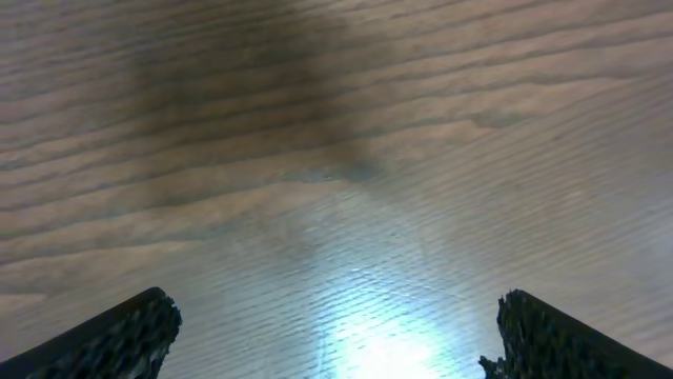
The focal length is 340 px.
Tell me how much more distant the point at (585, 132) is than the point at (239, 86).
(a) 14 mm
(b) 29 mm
(b) 29 mm
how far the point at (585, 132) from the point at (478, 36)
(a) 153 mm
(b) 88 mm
(b) 88 mm
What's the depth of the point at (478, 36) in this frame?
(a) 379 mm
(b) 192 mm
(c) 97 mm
(b) 192 mm
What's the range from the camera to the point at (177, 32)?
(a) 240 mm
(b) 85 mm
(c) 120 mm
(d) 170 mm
(d) 170 mm
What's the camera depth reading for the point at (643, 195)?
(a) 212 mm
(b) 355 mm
(a) 212 mm
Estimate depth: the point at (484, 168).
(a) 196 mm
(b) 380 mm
(a) 196 mm
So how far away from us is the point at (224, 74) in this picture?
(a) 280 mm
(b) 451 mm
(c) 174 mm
(c) 174 mm
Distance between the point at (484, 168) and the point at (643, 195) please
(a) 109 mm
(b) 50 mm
(a) 109 mm
